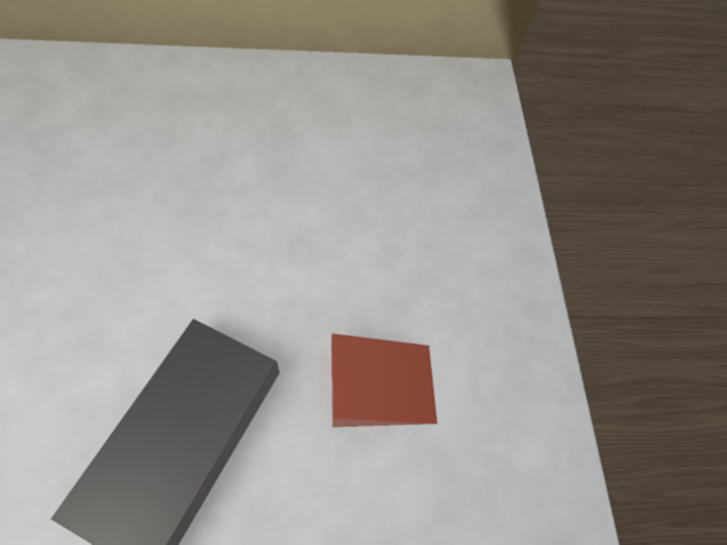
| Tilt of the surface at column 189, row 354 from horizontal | 0 deg |
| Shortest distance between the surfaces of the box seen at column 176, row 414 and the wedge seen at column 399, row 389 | 2.7 in |
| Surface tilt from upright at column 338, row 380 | 68 deg |
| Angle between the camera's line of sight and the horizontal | 62 deg |
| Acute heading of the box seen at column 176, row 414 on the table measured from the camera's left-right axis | 64 deg |
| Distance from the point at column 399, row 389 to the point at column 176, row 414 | 10.7 in |
